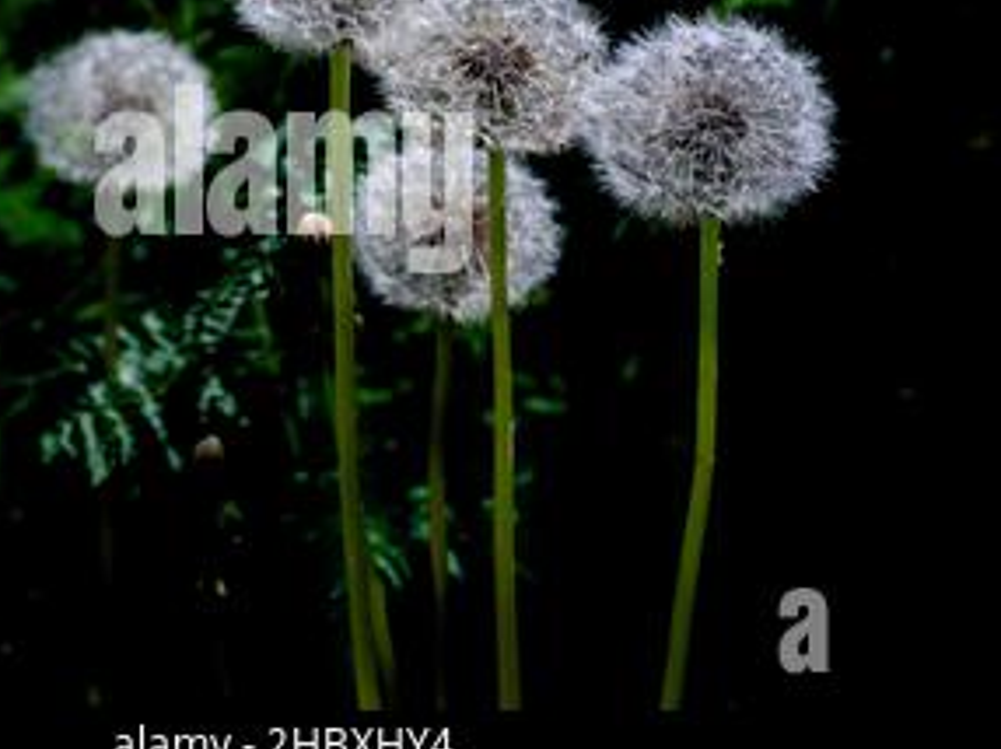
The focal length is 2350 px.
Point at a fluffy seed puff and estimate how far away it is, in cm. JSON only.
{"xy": [708, 124], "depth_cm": 43.3}
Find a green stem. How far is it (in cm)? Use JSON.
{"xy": [344, 386], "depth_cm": 42.8}
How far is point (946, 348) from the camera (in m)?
0.573
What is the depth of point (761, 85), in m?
0.434
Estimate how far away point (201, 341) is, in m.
0.532
